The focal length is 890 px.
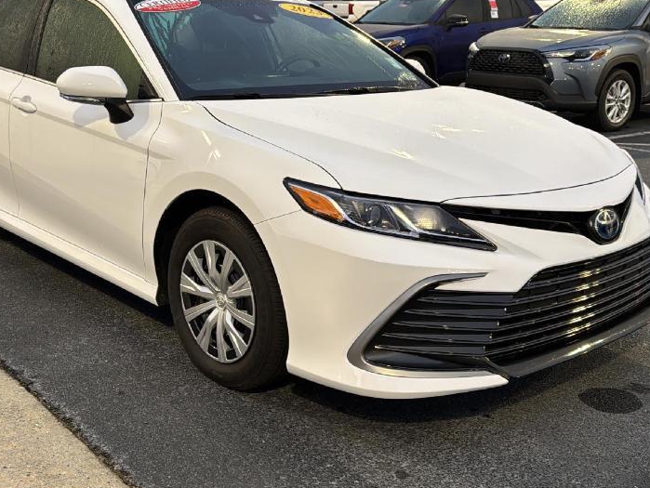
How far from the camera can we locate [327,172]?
10.4 feet

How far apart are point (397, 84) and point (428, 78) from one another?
1.43ft

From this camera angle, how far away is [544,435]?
3405mm

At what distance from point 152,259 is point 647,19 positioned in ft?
31.3

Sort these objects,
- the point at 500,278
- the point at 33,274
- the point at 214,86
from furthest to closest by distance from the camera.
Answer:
the point at 33,274, the point at 214,86, the point at 500,278

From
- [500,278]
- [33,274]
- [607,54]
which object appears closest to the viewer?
[500,278]

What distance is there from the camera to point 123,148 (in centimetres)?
390

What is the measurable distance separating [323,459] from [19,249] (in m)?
3.09

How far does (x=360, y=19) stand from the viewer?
1485 centimetres

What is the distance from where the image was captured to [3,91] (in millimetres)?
4761

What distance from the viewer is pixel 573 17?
12.0m

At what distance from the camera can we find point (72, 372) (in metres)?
3.81

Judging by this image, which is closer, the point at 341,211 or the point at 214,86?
the point at 341,211

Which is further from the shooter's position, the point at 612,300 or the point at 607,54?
the point at 607,54

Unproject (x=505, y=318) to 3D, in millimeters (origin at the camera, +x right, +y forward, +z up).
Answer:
(624, 3124, -257)

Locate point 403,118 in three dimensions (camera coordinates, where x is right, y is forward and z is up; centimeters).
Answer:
(34, 382, 54)

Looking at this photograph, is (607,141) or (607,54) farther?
(607,54)

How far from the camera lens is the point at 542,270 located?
316 centimetres

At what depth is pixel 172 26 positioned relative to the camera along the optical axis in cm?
419

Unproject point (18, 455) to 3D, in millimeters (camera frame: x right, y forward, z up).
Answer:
(-1069, 3091, -735)

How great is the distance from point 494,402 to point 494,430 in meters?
0.25

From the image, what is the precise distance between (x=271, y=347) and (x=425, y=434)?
0.67m

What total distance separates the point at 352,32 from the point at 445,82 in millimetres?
9636
